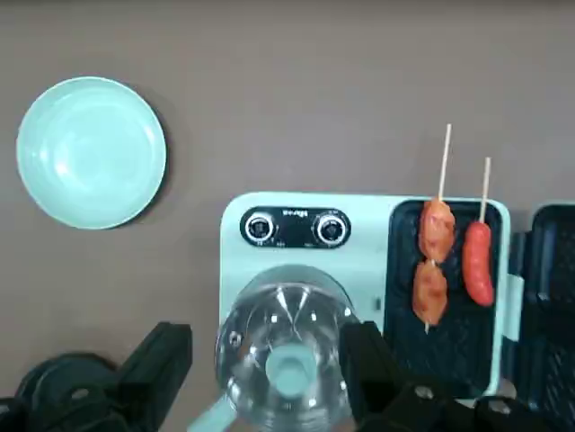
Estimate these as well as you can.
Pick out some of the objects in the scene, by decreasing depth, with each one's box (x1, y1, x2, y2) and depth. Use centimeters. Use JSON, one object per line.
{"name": "mint green plate", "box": [17, 76, 166, 230], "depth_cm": 48.2}
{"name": "red sausage skewer", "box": [463, 158, 494, 307], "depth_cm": 41.6}
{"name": "mint green breakfast machine", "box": [189, 193, 523, 432], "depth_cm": 41.3}
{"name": "brown meat skewer", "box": [412, 124, 455, 333], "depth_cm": 41.1}
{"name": "clear glass pot lid", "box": [216, 283, 357, 431], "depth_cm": 32.2}

